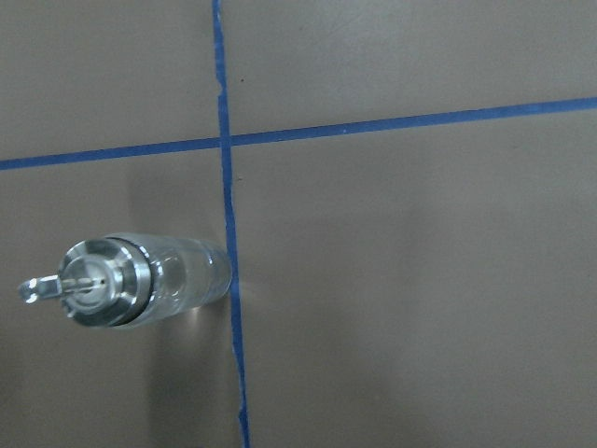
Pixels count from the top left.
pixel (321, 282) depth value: 0.397 m
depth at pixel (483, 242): 0.384 m
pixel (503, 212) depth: 0.384 m
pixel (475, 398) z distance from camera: 0.377 m
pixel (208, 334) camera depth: 0.406 m
